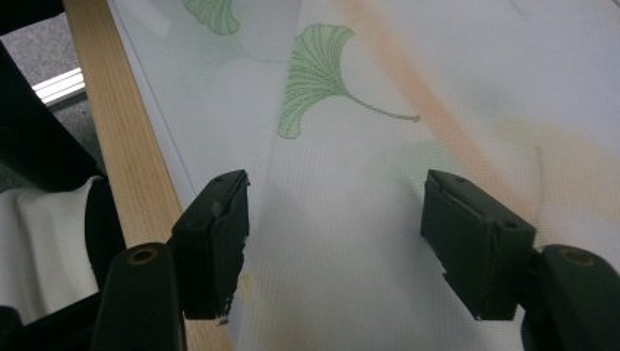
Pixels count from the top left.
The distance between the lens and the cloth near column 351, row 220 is one hundred ten millimetres.
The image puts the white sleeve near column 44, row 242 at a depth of two hundred seven millimetres.
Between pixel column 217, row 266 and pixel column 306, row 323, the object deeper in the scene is pixel column 306, row 323.
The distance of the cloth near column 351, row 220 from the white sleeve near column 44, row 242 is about two hundred fourteen millimetres.
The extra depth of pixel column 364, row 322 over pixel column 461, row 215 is twenty-four millimetres.
